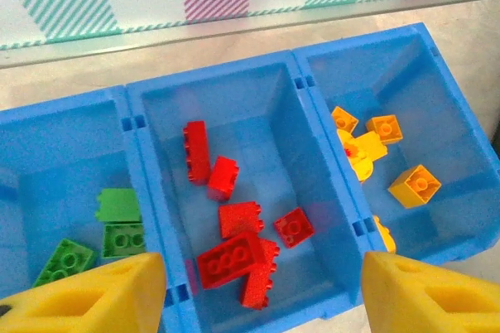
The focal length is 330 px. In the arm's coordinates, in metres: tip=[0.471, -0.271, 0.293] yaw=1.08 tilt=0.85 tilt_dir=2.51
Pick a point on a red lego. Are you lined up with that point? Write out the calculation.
Red lego: pixel (293, 228)
Going straight down, the gripper lands at: (222, 274)
Error right in the image ≈ 0.074 m
Error up in the image ≈ 0.046 m
Image right, in the arm's axes = (cos(yaw), sin(yaw)) = (cos(1.08), sin(1.08)) = (0.471, 0.882)
Image up, in the arm's axes = (-sin(yaw), cos(yaw)) = (-0.882, 0.471)
Move = error right × image right + error up × image up = 0.074 × (0.471, 0.882) + 0.046 × (-0.882, 0.471) = (-0.006, 0.087) m
Goal = tip + move = (0.471, -0.271) + (-0.006, 0.087) = (0.465, -0.184) m
Length of the move = √((-0.006)² + 0.087²) = 0.087 m
Lined up (within 0.02 m)? 0.087 ≥ 0.02, so no
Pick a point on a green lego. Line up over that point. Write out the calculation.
Green lego: pixel (118, 203)
Going straight down, the gripper lands at: (222, 274)
Error right in the image ≈ -0.102 m
Error up in the image ≈ 0.064 m
Image right, in the arm's axes = (cos(yaw), sin(yaw)) = (cos(1.08), sin(1.08)) = (0.471, 0.882)
Image up, in the arm's axes = (-sin(yaw), cos(yaw)) = (-0.882, 0.471)
Move = error right × image right + error up × image up = -0.102 × (0.471, 0.882) + 0.064 × (-0.882, 0.471) = (-0.104, -0.060) m
Goal = tip + move = (0.471, -0.271) + (-0.104, -0.060) = (0.367, -0.331) m
Length of the move = √((-0.104)² + (-0.060)²) = 0.120 m
Lined up before moving (within 0.02 m)? 0.120 ≥ 0.02, so no
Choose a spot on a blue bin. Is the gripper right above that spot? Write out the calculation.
Blue bin: pixel (392, 71)
Going straight down, the gripper lands at: (222, 274)
Error right in the image ≈ 0.194 m
Error up in the image ≈ 0.225 m
Image right, in the arm's axes = (cos(yaw), sin(yaw)) = (cos(1.08), sin(1.08)) = (0.471, 0.882)
Image up, in the arm's axes = (-sin(yaw), cos(yaw)) = (-0.882, 0.471)
Move = error right × image right + error up × image up = 0.194 × (0.471, 0.882) + 0.225 × (-0.882, 0.471) = (-0.107, 0.277) m
Goal = tip + move = (0.471, -0.271) + (-0.107, 0.277) = (0.364, 0.006) m
Length of the move = √((-0.107)² + 0.277²) = 0.297 m
Lined up (within 0.02 m)? 0.297 ≥ 0.02, so no
